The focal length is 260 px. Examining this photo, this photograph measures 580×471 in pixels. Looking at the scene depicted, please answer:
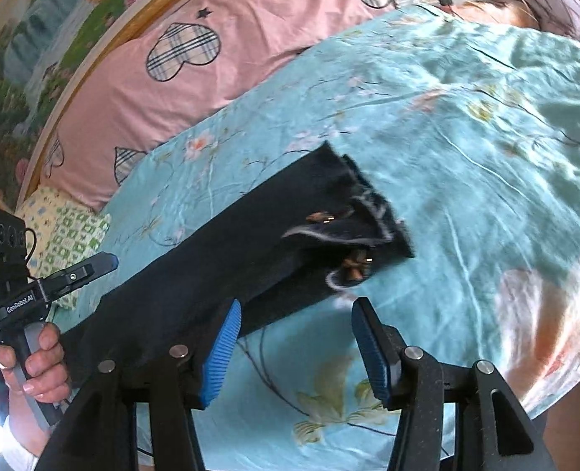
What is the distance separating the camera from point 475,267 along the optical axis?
0.323 ft

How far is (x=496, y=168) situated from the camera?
116 millimetres

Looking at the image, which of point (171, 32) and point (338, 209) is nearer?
point (338, 209)

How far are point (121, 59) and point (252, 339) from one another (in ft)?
2.639

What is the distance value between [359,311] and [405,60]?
0.338 meters

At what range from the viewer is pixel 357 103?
0.264m

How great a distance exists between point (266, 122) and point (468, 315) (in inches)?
15.27

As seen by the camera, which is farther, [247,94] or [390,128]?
[247,94]

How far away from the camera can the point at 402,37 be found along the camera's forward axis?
12.87 inches

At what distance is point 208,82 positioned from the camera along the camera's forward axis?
57.1cm

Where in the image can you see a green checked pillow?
[64,232]

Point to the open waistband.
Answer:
(357, 228)

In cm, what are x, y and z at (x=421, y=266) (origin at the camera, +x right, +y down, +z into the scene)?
(6.7, 1.6, 11.9)

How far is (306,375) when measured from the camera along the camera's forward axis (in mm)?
121

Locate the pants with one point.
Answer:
(231, 253)

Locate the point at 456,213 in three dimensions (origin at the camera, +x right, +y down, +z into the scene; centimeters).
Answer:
(9.2, -1.3, 12.1)

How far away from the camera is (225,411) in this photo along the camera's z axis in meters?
0.132

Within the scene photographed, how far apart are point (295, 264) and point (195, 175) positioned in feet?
1.340

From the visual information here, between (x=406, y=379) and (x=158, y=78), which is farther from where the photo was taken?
(x=158, y=78)

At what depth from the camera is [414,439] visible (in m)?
0.040
